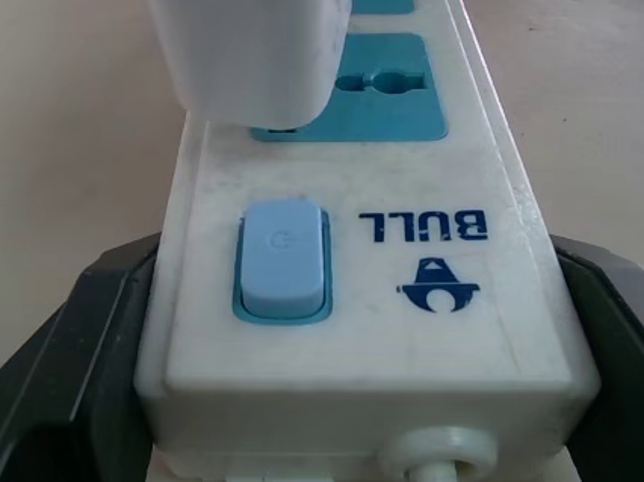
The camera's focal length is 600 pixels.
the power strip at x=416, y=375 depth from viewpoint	7.2cm
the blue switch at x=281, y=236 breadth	1.1cm
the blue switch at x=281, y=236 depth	8.3cm
